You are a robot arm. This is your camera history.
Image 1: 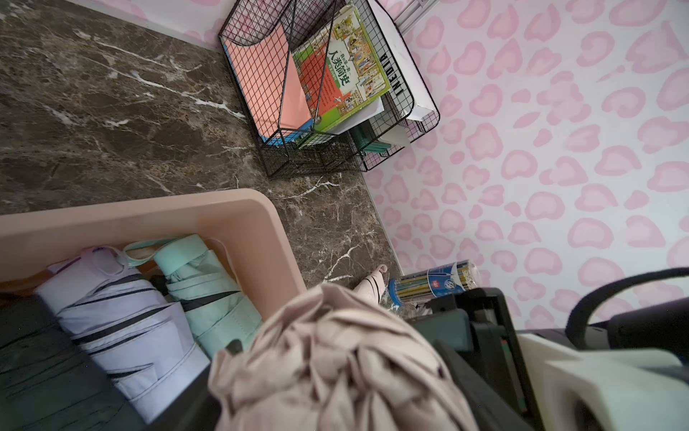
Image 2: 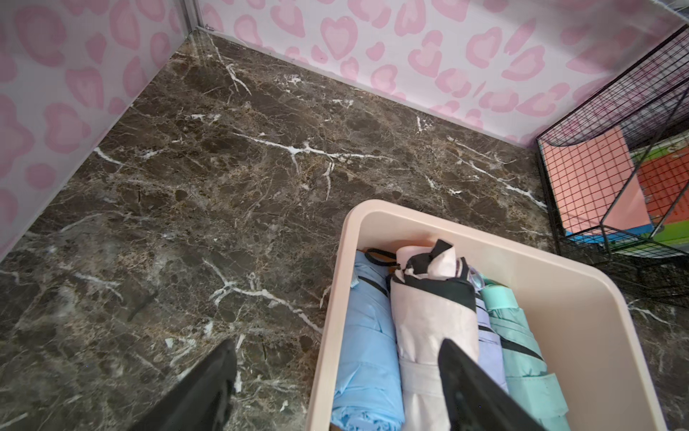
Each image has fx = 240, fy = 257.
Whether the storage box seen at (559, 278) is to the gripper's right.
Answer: Yep.
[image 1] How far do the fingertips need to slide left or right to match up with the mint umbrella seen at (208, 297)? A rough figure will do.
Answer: Left 12 centimeters.
